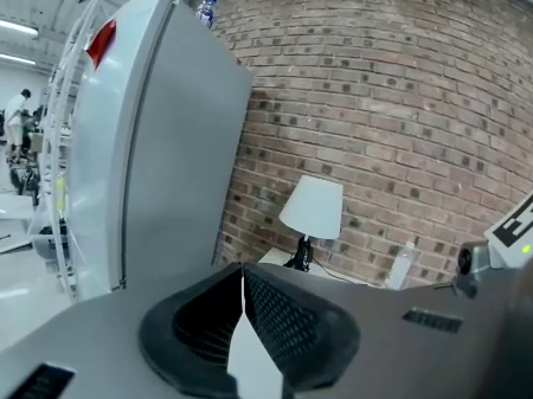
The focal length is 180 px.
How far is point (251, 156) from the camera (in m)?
0.845
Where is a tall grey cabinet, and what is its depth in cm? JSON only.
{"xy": [156, 148], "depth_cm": 44.6}
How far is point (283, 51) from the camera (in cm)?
76.4
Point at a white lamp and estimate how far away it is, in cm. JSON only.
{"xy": [314, 212], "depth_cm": 52.1}
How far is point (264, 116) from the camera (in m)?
0.814
